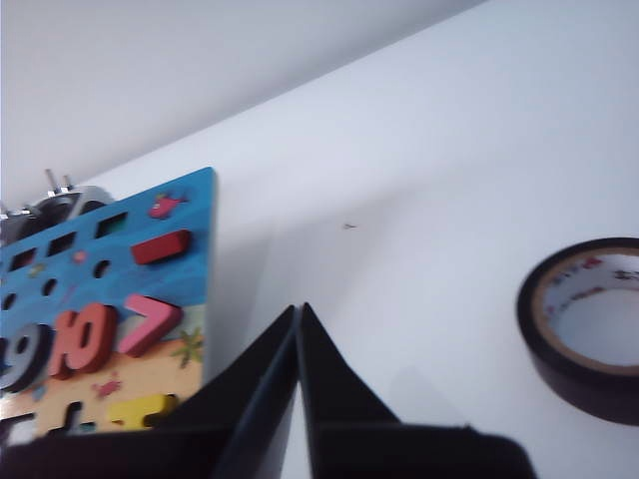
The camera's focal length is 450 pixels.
Question: Checking: how far is the tape roll at (589,329) from my camera right now? (in inches) Answer in JSON.
Answer: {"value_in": 6.9}

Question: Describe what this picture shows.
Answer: A colorful board with number-shaped pieces and a roll of black tape sit on a white surface, with a dark gripper at the bottom of the view.

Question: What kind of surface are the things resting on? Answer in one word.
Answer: Table

Question: Tell me how far into the scene the surface at (75,62) sits, measured from the camera. (in inches) Answer in JSON.
Answer: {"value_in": 22.8}

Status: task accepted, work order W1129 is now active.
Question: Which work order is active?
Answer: The active work order is W1129.

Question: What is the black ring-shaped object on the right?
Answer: It is a roll of black tape.

